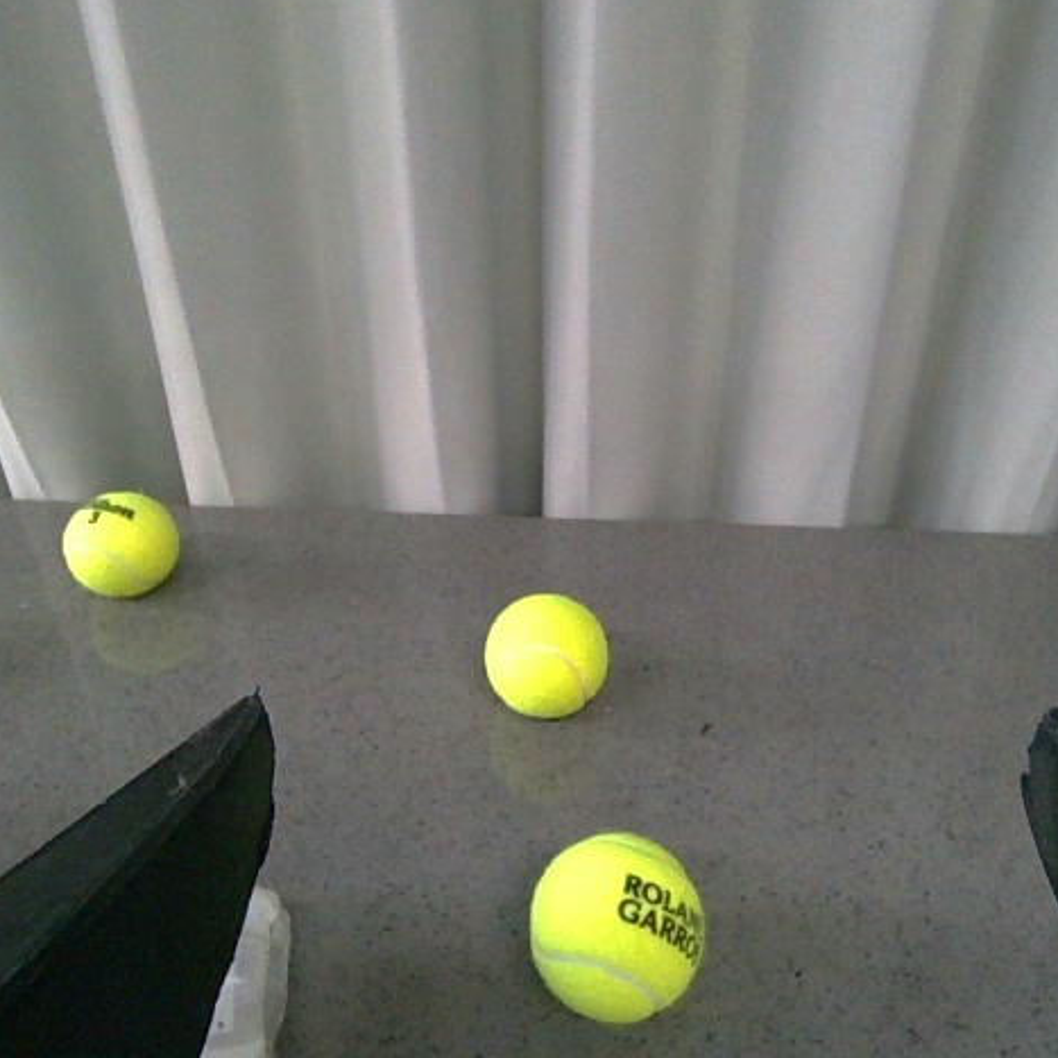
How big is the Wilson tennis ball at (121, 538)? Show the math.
Real size ~ 6.9 cm
Edge pixels: (121, 492), (121, 596)
Apparent size = 596 - 492 = 104 px
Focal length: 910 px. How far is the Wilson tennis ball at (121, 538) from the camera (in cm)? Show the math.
Depth = focal length * real size / apparent size = 910 * 6.9 / 104 = 60.4 cm
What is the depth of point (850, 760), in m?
0.48
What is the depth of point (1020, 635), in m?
0.59
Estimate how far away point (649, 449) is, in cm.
69.1
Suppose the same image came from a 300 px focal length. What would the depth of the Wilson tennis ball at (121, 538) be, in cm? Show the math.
Depth = focal length * real size / apparent size = 300 * 6.9 / 104 = 19.9 cm
